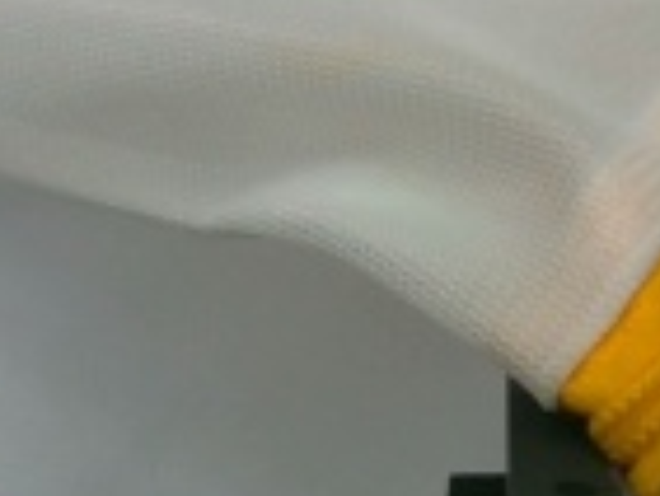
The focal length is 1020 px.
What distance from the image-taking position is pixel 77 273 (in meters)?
0.21

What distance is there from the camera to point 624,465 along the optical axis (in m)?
0.09

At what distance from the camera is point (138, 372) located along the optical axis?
0.640 ft

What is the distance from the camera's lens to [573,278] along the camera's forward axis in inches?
3.41

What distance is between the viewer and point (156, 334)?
0.20 m

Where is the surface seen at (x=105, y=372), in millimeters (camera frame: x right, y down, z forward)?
(-40, 23, 195)

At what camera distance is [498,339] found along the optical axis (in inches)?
3.45

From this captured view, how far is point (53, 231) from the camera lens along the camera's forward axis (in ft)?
0.71

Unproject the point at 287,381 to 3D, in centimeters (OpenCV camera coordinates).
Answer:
(-0.7, 2.5, 19.2)

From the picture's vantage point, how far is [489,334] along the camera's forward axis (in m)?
0.09

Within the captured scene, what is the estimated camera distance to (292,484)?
0.585 ft
